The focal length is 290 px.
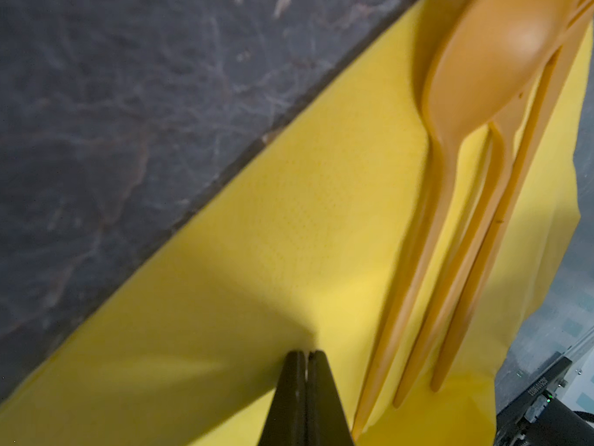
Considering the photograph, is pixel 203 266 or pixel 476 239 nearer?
pixel 203 266

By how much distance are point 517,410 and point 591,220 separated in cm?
24.9

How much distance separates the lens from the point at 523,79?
7.9 cm

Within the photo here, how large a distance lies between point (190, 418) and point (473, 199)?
11.6 cm

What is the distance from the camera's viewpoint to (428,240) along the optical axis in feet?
0.318

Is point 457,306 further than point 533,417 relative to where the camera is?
No

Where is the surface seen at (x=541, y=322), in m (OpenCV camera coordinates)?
(0.220, 0.083, 0.260)

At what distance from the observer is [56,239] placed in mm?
52

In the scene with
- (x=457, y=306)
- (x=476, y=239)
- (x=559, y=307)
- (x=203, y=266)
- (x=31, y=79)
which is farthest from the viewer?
(x=559, y=307)

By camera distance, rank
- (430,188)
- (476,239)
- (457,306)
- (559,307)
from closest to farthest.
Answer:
(430,188)
(476,239)
(457,306)
(559,307)

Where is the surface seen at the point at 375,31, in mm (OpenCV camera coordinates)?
(18, -41, 63)

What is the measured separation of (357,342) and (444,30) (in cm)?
9.5

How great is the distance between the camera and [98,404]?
69 mm

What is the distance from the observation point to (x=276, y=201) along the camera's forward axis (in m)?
0.068

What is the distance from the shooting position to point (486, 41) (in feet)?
0.225

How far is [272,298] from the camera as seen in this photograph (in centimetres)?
8.0

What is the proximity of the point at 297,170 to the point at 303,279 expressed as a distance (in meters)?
0.030

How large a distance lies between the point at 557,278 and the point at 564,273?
0.010 m

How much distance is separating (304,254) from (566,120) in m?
0.129

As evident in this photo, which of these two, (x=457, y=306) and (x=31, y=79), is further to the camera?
(x=457, y=306)

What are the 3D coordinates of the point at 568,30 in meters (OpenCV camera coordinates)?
(0.083, -0.055, 0.083)

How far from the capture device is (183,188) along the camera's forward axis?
0.058 m

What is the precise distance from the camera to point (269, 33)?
0.053m
